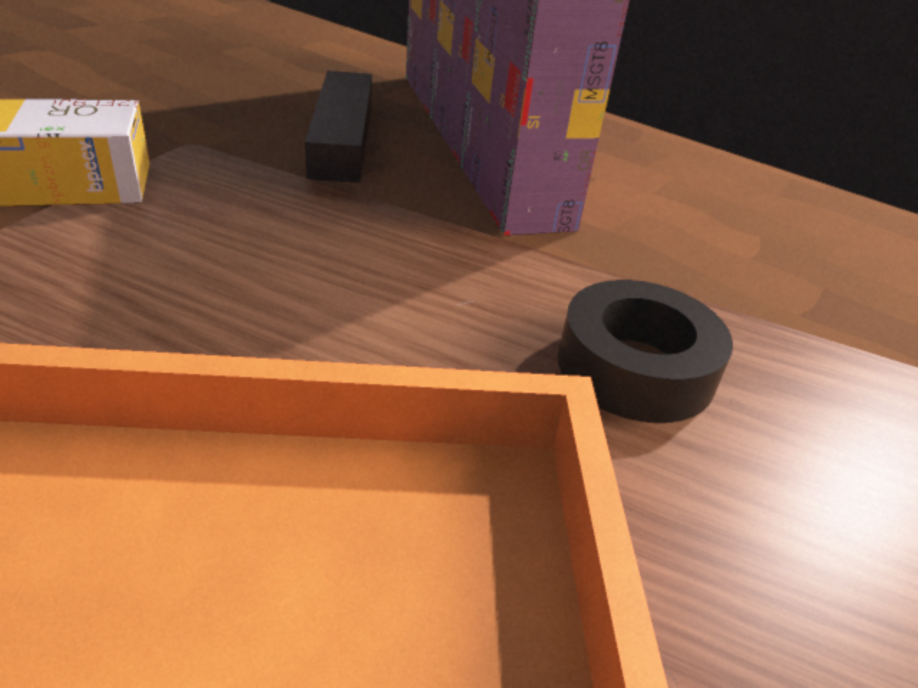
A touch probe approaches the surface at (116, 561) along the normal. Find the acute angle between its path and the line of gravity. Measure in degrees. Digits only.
0
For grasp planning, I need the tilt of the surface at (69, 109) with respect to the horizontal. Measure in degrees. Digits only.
0
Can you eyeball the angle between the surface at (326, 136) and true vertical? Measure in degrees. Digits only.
89
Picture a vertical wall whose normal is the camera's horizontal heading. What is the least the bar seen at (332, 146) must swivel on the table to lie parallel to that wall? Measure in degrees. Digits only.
88
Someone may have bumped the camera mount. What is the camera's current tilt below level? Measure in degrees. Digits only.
38
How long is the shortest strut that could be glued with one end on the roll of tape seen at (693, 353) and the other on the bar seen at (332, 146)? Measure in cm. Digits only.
14
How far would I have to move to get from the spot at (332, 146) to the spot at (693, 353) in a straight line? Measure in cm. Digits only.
20
